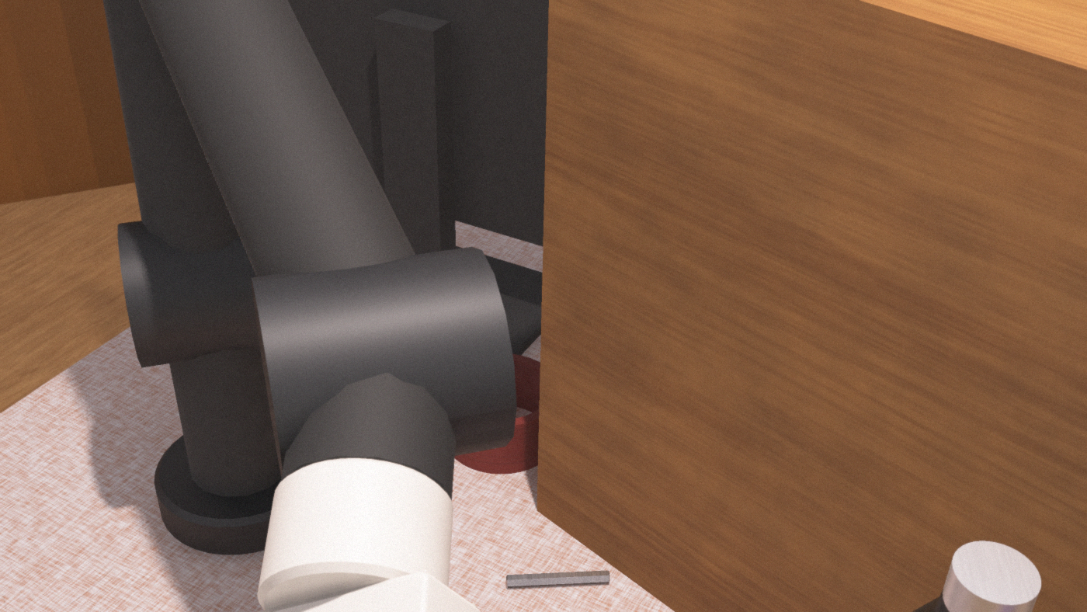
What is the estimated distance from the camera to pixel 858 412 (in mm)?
610

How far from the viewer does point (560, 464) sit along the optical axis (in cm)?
82.9

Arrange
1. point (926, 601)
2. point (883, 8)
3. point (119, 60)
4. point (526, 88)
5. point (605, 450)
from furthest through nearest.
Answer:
point (526, 88) → point (605, 450) → point (119, 60) → point (926, 601) → point (883, 8)

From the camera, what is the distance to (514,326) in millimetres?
1054

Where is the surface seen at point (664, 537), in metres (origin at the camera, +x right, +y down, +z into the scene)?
(0.079, 0.152, 0.774)

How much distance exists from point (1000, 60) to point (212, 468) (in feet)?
1.892

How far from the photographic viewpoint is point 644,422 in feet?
2.433

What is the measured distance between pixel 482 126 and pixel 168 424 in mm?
350

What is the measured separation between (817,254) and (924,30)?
12.9 centimetres

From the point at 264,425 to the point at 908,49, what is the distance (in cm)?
50.1

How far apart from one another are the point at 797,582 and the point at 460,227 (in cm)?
61.9

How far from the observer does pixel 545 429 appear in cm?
82.6

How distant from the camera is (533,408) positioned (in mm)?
966

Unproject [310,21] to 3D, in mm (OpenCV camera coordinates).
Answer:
(-197, -241, 997)

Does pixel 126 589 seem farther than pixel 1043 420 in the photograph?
Yes

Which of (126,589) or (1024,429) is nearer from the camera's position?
(1024,429)

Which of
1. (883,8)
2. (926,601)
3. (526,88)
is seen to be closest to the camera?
(883,8)

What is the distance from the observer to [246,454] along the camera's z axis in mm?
814

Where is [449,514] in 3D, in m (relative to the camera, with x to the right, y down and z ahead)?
(-0.038, 0.086, 0.484)

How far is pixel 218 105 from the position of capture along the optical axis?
57.1cm

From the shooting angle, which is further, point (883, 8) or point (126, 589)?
point (126, 589)

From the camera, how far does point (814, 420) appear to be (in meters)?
0.635

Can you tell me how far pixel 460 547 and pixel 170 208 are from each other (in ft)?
1.023
